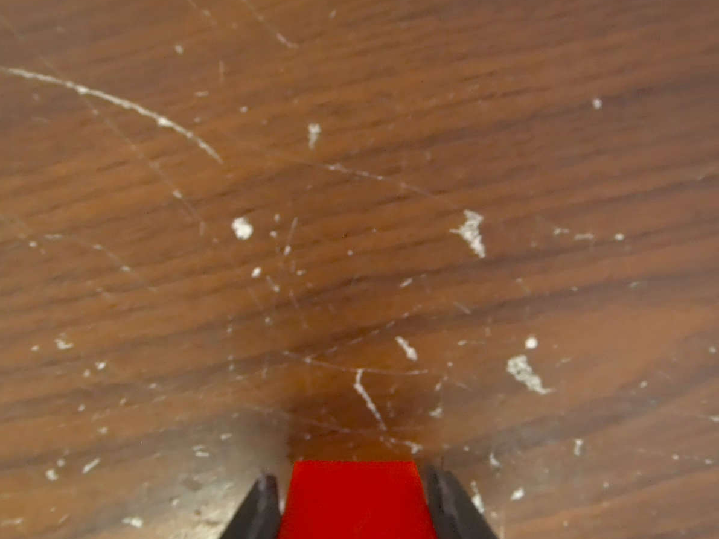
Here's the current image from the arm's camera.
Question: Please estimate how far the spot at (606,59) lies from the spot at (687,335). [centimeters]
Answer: 6.8 cm.

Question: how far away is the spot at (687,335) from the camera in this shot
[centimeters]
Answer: 10.7 cm.

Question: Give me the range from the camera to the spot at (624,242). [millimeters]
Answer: 105 mm.

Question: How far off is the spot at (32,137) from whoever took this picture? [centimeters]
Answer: 9.6 cm.

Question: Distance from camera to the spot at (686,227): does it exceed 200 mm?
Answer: No.

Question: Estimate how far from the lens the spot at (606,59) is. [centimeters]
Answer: 10.1 cm.

